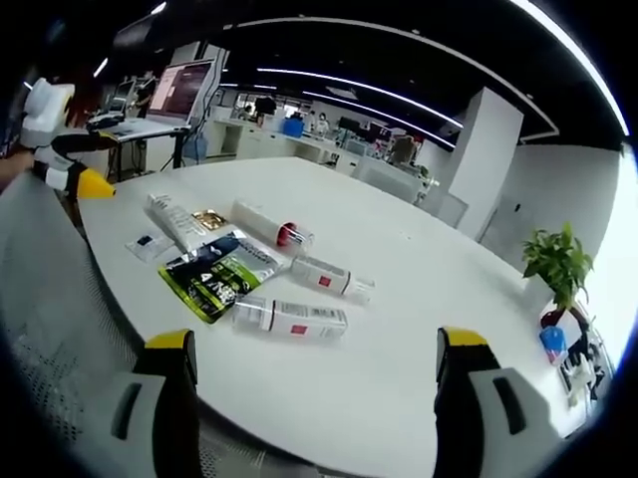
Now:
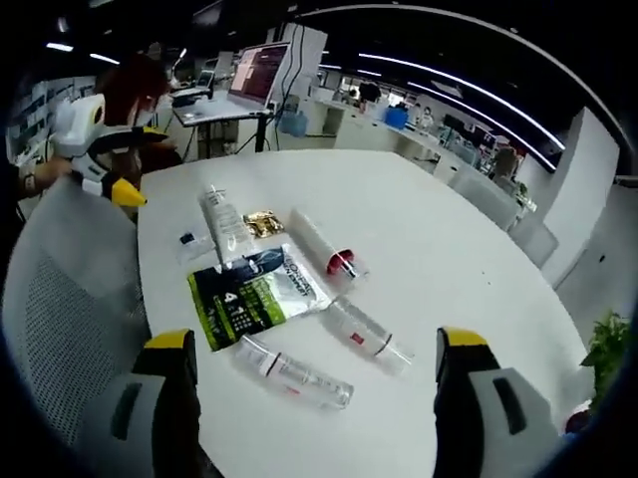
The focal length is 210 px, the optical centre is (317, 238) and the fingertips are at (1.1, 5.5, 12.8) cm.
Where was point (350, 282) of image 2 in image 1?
[299, 247]
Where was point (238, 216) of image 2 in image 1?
[188, 214]
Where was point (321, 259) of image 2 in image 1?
[269, 236]
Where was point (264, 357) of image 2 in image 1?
[262, 312]
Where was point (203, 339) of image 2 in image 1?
[194, 317]
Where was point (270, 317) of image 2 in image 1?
[248, 283]
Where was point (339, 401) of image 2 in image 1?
[340, 323]
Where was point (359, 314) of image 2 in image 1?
[318, 263]
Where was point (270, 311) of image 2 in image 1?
[246, 278]
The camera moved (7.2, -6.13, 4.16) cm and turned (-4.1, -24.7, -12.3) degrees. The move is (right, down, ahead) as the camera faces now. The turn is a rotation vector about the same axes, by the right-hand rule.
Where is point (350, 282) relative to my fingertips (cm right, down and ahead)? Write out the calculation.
Match in image 1: (299, 247)
Lens distortion: small
Without the rotation = (299, 247) rotated by (4.1, 24.7, 12.3) degrees = (392, 238)
Disparity in y = 238 − 282 = -44 px
Pixels from centre = 238 − 238 = 0 px
Depth = (focal length × move down − pixels from centre × move ahead) / disparity = (210 × (-6.13) − 0 × 4.16) / (-44) = (-1287.3 − 0) / (-44) = -1287.3 / (-44) = 29.3 cm
Right of the camera = (x − centre x) × depth / focal length = (350 − 317) × 29.3 / 210 = 4.6 cm
Down from the camera = (y − centre y) × depth / focal length = (282 − 238) × 29.3 / 210 = 6.1 cm
From the fingertips = (right, down, depth) − fingertips = (4.6, 6.1, 29.3) − (1.1, 5.5, 12.8) = (3.5, 0.6, 16.5) cm
If I closed now, would that point be between the fingertips? no
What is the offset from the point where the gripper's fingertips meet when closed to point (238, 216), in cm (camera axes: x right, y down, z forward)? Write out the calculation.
Match in image 1: (188, 214)
Lens distortion: too large to triangulate
Depth ≈ 32.3 cm
Right of the camera ≈ -12.7 cm
Down from the camera ≈ -3.6 cm
From the fingertips = (right, down, depth) − fingertips = (-12.7, -3.6, 32.3) − (1.1, 5.5, 12.8) = (-13.8, -9.1, 19.5) cm
If I closed now, would that point be between the fingertips? no
